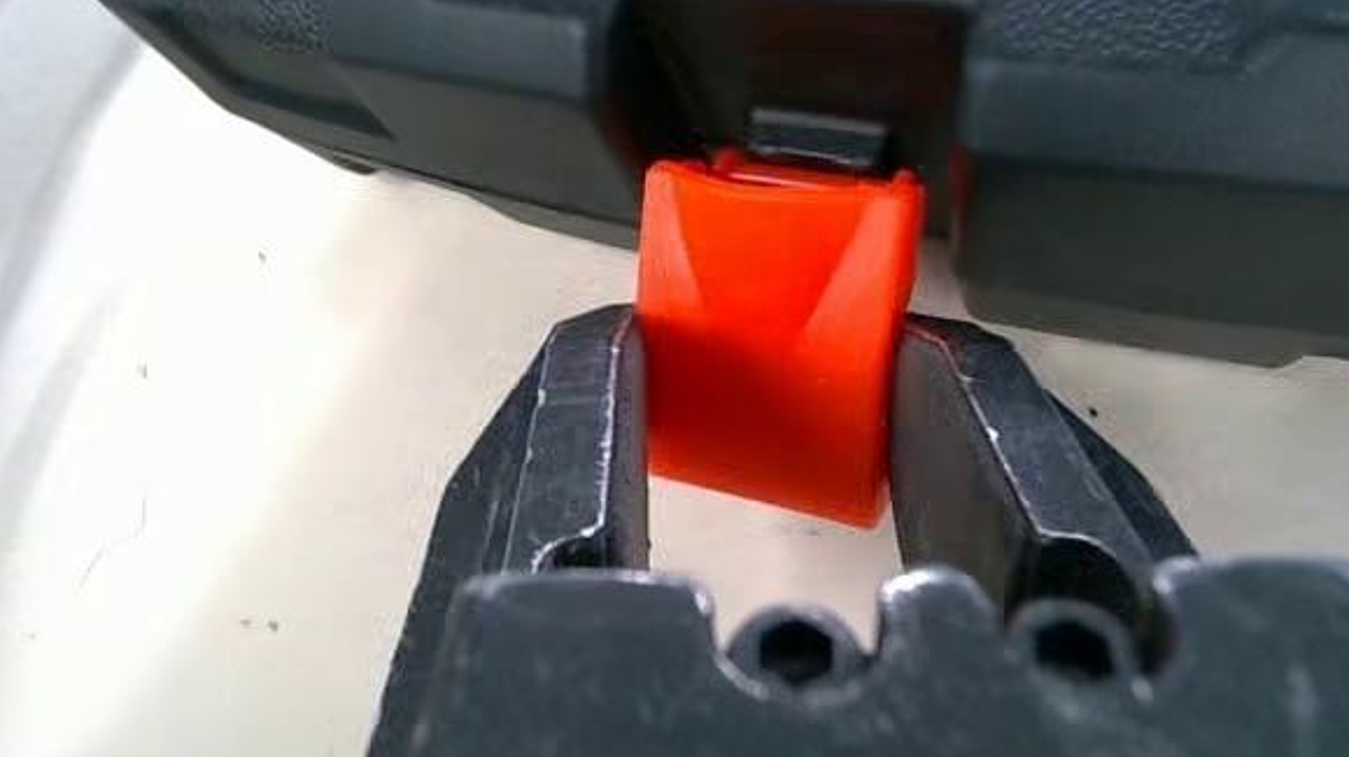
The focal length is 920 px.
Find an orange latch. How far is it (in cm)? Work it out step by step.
Pixel: (777, 269)
Endpoints: (748, 495), (787, 169)
Size in the image = √((787 - 748)² + (495 - 169)²) = 328 px
Physical size ≈ 3.7 cm
Distance = focal length × physical size / size in the image = 920 × 3.7 / 328 = 10.4 cm
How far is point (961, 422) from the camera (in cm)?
8.0
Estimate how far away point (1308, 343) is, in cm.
9.6
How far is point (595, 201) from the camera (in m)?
0.120
